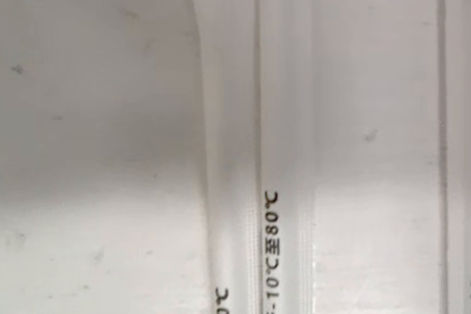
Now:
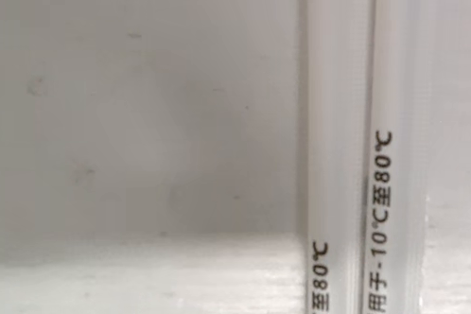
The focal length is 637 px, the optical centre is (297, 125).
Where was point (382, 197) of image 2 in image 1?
[273, 247]
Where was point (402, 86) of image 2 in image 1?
[287, 153]
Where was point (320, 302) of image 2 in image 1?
out of view
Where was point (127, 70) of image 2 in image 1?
[50, 147]
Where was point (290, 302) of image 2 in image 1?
out of view
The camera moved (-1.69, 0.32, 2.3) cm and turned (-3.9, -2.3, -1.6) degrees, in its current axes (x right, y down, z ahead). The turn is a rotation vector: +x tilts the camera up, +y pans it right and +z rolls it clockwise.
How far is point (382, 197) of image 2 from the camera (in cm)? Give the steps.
Same point in image 1: (273, 247)
Lens distortion: small, but non-square pixels can throw off triangulation
Depth ≈ 13.0 cm
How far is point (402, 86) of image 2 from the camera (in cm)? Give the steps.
Same point in image 1: (287, 153)
Lens distortion: small
Without the rotation = (287, 153) rotated by (3.9, 2.3, 1.6) degrees = (312, 110)
Parallax in x = 312 - 402 = -90 px
Pixels from centre = 312 - 297 = 15 px
Depth = (focal length * move right - pixels from centre * move ahead) / parallax = (637 * (-1.69) - 15 * 2.3) / (-90) = (-1076.53 - 34.5) / (-90) = -1111.03 / (-90) = 12.3 cm
